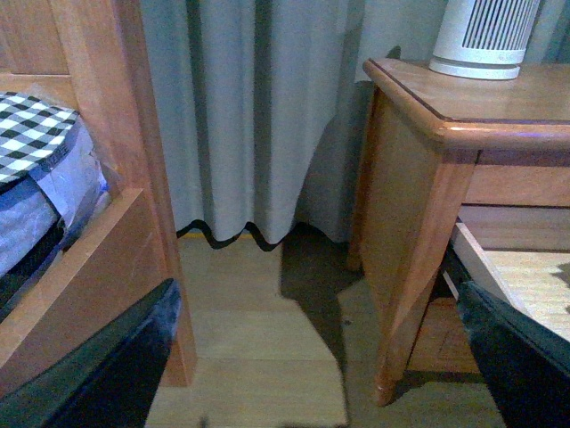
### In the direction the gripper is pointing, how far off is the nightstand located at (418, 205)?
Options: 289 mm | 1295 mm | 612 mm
289 mm

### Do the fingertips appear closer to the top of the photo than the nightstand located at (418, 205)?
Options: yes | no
no

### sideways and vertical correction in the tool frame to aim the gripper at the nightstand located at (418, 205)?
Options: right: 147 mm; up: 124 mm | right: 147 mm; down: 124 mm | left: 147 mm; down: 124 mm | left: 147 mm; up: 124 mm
right: 147 mm; down: 124 mm

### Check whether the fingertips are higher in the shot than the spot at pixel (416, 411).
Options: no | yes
yes

